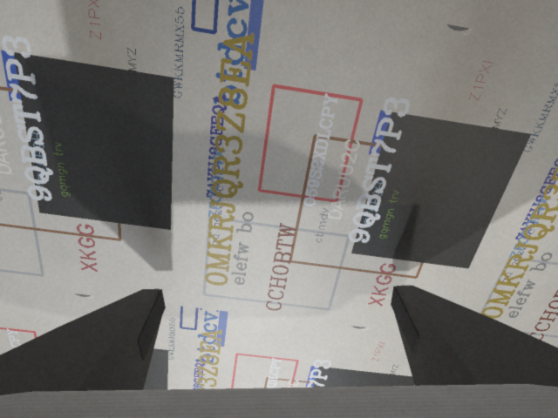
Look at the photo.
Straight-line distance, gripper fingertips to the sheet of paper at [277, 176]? 4.1 centimetres.
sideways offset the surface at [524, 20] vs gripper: Right: 6.4 centimetres.
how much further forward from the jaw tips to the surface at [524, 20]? 0.8 centimetres.
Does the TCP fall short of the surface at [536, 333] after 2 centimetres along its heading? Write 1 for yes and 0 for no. 0
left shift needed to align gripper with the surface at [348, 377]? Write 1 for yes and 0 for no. 0
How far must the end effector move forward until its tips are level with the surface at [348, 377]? 0.9 centimetres.
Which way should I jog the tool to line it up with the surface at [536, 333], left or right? Right.
